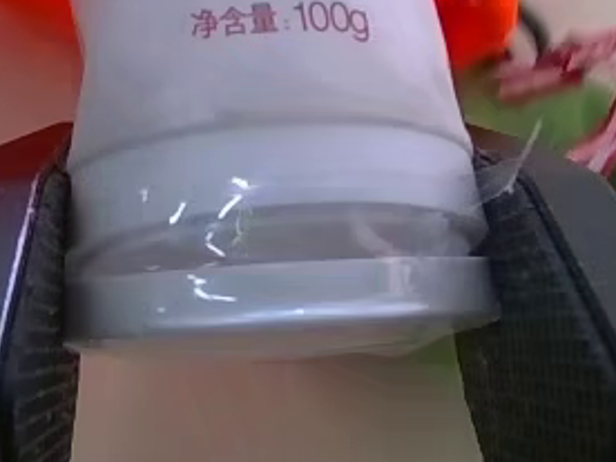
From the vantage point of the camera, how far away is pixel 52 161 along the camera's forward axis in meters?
0.081

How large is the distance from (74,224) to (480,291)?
0.114ft

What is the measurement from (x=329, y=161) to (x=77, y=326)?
0.081ft

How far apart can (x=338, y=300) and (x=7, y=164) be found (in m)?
0.034

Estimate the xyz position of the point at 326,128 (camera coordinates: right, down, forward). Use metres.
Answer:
(0.002, -0.009, 0.075)

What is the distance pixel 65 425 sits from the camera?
0.074m

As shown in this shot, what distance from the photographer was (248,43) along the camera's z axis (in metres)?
0.077

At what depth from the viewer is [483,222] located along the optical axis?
0.080m

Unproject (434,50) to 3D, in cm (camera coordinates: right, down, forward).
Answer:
(1.2, -1.7, 8.6)

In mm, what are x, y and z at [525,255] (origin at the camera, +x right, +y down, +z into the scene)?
(17, 2, 74)

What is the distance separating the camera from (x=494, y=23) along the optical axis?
0.392ft

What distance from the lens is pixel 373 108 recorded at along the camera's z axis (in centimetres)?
7.7

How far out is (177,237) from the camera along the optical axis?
0.071m

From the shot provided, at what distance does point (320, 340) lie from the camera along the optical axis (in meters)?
0.074

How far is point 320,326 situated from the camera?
6.9 centimetres

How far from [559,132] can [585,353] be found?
7.3 centimetres
